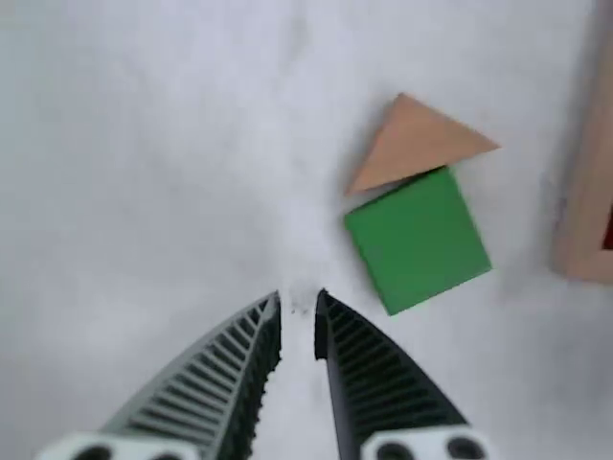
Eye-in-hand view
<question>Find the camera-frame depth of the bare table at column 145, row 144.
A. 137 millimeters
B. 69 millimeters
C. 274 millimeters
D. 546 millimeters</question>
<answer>A. 137 millimeters</answer>
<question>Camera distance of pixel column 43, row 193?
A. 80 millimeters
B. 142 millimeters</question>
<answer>B. 142 millimeters</answer>
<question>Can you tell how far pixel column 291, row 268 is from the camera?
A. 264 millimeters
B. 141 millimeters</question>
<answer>B. 141 millimeters</answer>
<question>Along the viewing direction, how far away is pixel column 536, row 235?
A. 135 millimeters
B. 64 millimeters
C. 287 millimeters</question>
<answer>A. 135 millimeters</answer>
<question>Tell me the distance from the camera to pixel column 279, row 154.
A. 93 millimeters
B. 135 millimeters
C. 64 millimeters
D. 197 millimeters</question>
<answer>B. 135 millimeters</answer>
